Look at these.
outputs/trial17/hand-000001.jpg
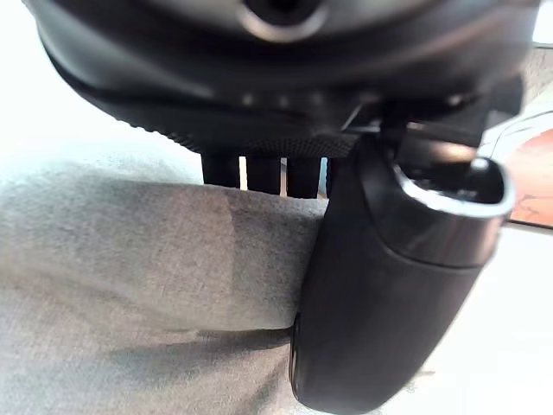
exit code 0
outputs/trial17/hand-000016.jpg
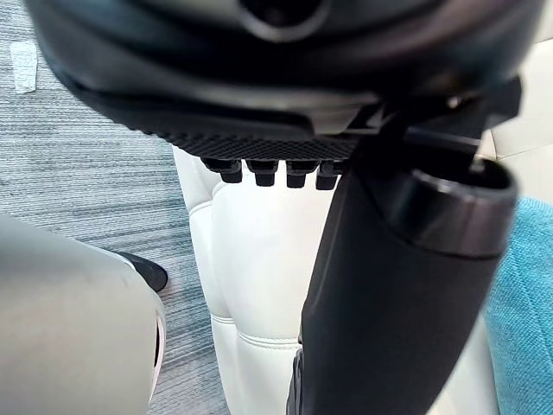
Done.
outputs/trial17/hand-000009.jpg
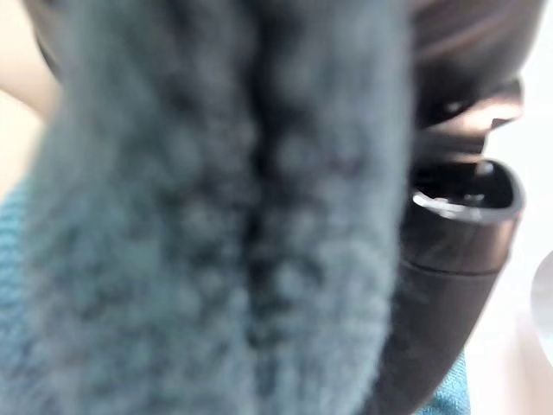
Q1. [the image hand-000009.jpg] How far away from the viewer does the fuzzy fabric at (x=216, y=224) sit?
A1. approximately 46 millimeters

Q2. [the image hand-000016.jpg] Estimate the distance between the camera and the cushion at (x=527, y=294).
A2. approximately 185 millimeters

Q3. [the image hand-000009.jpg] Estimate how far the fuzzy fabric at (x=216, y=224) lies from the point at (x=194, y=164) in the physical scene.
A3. approximately 11 millimeters

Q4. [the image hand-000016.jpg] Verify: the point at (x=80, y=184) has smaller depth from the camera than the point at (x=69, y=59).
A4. no

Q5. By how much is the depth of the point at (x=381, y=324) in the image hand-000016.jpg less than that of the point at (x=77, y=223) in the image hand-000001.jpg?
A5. 21 millimeters

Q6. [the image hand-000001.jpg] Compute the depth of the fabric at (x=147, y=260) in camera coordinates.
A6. approximately 71 millimeters

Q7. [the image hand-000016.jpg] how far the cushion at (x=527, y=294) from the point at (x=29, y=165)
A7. approximately 742 millimeters

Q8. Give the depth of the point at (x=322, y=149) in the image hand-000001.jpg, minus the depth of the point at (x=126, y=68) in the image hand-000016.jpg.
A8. 28 millimeters

